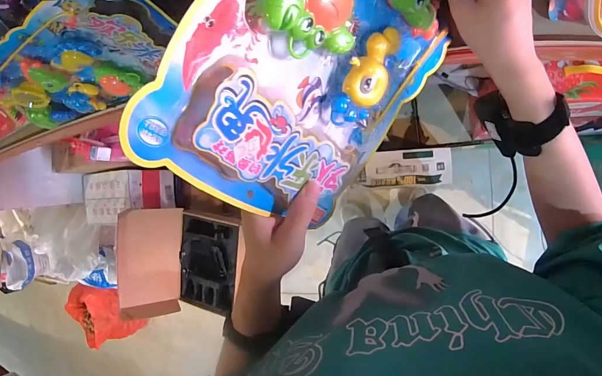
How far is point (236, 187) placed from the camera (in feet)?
0.905

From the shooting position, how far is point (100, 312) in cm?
159.2

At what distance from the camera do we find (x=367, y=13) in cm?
29.1

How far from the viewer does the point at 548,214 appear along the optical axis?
0.306 m

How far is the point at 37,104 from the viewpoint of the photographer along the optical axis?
48.5 cm

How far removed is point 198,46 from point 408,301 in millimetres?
269

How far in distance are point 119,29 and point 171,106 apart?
0.212 metres

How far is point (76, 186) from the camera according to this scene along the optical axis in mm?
1203

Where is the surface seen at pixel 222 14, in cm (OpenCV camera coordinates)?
(-5.0, -10.6, 20.0)

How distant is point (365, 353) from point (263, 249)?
0.426ft

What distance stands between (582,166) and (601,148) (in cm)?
124.4

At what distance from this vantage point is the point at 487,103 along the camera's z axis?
12.70 inches

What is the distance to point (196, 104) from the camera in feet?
0.712

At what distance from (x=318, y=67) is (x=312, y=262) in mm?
1248

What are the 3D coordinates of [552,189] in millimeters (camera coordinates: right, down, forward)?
(238, 3, 281)

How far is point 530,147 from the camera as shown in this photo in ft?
0.938

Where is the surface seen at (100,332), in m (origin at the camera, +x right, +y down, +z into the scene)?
(-1.098, 0.786, 1.626)
